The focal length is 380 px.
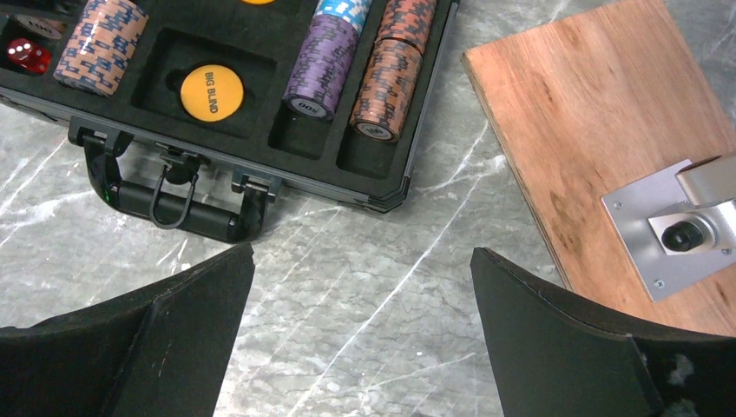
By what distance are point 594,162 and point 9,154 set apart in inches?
19.74

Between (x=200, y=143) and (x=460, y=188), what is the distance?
214 millimetres

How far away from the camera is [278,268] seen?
310 mm

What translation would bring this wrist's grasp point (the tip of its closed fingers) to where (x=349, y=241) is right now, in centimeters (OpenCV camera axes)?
(-1.6, 1.1, 17.1)

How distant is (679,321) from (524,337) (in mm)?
324

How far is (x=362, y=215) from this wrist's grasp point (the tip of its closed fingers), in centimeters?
17.6

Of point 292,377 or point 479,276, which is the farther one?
point 292,377

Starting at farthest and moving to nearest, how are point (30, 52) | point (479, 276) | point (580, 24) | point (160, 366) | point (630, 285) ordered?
point (580, 24) → point (630, 285) → point (30, 52) → point (479, 276) → point (160, 366)

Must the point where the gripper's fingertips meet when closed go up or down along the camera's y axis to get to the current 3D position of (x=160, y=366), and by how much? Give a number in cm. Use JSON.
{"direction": "down", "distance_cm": 1.8}

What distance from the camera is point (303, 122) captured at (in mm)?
300

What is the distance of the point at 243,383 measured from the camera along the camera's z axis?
29.2 cm

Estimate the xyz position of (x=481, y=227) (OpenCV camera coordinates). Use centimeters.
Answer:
(9.4, 1.8, 33.3)

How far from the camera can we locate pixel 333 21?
277 mm

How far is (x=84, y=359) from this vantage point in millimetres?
64

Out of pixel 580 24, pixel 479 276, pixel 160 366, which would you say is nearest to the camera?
pixel 160 366

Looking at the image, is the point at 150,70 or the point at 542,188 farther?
the point at 542,188

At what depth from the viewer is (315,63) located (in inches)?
10.59

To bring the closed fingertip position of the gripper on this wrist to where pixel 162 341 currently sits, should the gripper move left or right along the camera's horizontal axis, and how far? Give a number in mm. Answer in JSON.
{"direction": "left", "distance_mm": 44}

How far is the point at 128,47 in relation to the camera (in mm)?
272

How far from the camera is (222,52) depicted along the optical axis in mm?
294

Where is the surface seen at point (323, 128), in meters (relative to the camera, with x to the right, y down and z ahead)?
(-0.041, -0.063, 0.301)

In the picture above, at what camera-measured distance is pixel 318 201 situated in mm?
323

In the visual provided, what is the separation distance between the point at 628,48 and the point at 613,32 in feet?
0.071

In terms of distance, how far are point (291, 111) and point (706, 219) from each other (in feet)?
1.081

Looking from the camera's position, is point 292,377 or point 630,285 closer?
point 292,377

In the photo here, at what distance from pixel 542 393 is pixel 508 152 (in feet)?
0.925

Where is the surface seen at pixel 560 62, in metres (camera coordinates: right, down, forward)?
(0.176, -0.137, 0.356)
